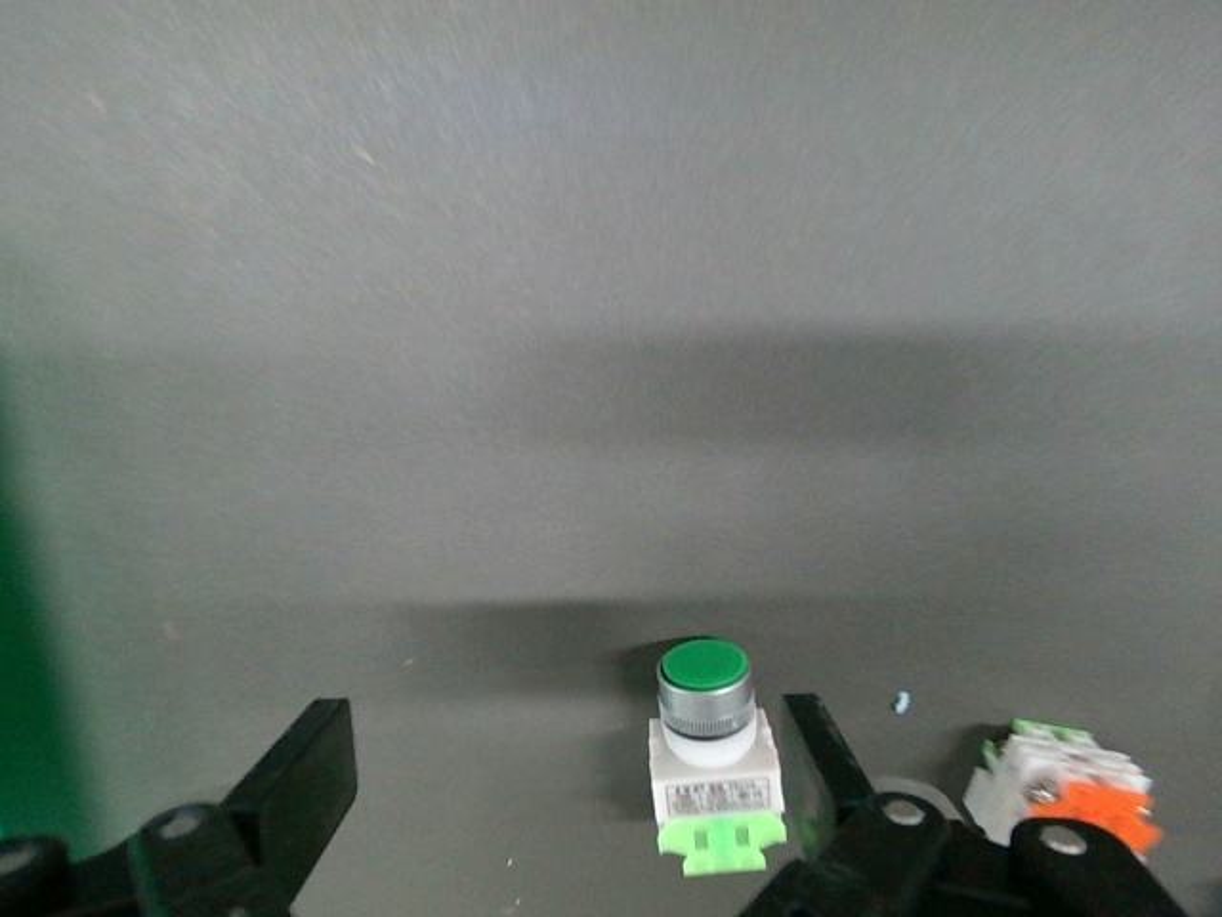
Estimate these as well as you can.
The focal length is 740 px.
Input: Tell me the actual length of the green button. Use inches. Round it.
Output: 1
